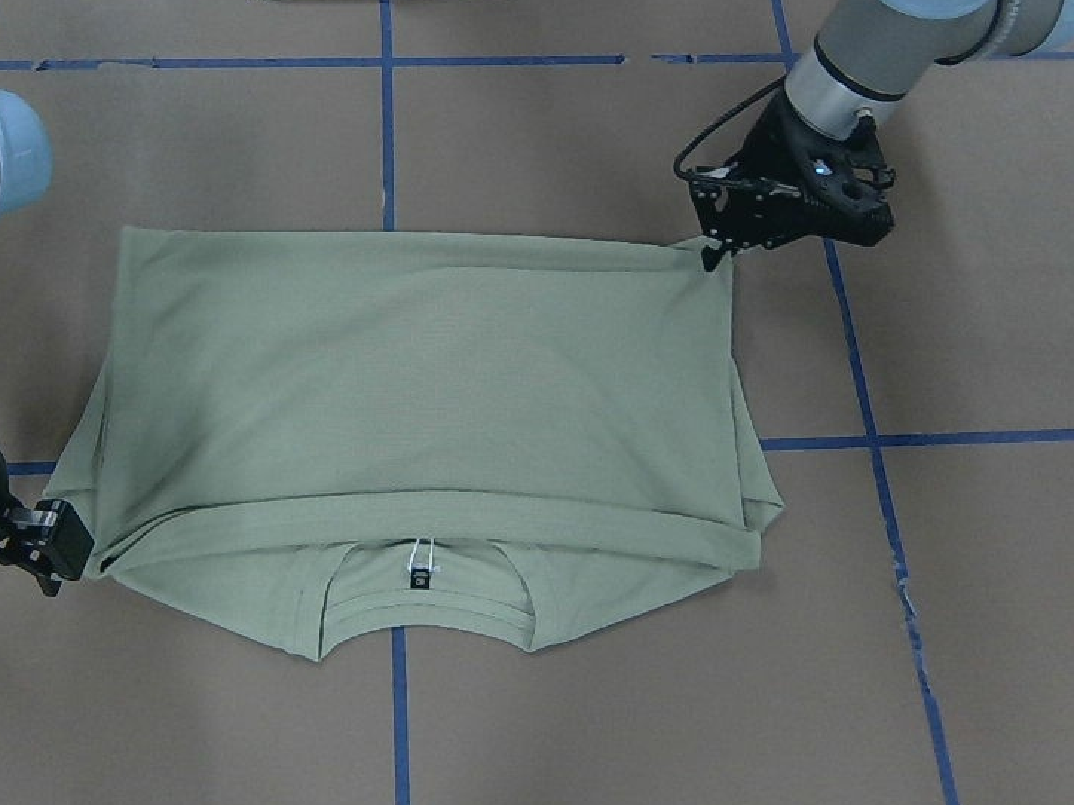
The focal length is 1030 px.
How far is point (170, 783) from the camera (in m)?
0.727
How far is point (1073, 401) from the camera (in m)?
0.883
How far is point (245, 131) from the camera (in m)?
0.962
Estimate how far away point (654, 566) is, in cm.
79.9
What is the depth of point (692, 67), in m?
1.015
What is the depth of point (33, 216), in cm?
91.5
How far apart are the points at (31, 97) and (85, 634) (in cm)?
50.2
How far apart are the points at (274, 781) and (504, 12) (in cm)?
72.4
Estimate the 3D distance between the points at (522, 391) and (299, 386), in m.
0.184
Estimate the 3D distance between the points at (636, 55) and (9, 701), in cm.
78.5
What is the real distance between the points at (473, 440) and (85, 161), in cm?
44.1
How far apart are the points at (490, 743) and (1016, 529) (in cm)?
46.0
